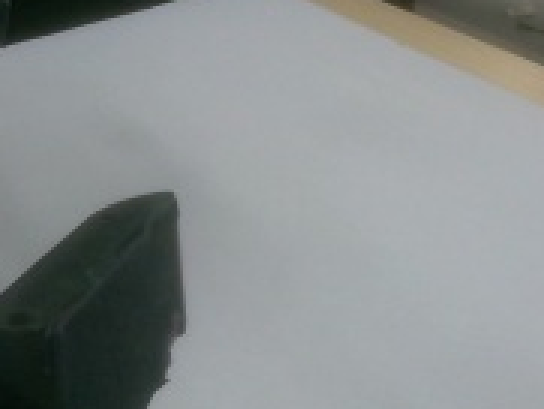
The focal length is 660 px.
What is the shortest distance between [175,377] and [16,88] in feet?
0.95

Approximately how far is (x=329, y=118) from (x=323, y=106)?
0.02m

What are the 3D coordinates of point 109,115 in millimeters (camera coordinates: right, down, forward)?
(-105, -59, 452)

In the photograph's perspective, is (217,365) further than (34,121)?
No

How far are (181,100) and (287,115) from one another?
0.08m

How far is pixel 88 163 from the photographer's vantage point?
1.340 ft

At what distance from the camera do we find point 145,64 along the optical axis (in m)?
0.51

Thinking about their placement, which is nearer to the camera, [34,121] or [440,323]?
[440,323]

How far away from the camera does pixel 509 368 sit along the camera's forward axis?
0.27m

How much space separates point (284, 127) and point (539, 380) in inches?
9.22

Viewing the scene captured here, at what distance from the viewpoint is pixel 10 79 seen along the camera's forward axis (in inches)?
19.51

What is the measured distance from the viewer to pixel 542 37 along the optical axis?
2.06 metres

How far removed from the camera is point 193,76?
1.614 ft

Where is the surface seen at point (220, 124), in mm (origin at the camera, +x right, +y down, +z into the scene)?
(-32, -53, 438)

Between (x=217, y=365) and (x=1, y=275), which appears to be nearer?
(x=217, y=365)

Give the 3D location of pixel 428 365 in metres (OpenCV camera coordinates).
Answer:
(0.067, 0.069, 0.275)

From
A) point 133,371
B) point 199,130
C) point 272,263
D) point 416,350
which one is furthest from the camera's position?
point 199,130

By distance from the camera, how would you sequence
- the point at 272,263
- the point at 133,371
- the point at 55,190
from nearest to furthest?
1. the point at 133,371
2. the point at 272,263
3. the point at 55,190

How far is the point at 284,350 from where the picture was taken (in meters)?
0.29

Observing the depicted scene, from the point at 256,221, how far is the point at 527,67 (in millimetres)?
313

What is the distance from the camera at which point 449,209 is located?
0.36 metres

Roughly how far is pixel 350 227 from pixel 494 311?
0.298ft

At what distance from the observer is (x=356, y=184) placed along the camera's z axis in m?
0.38
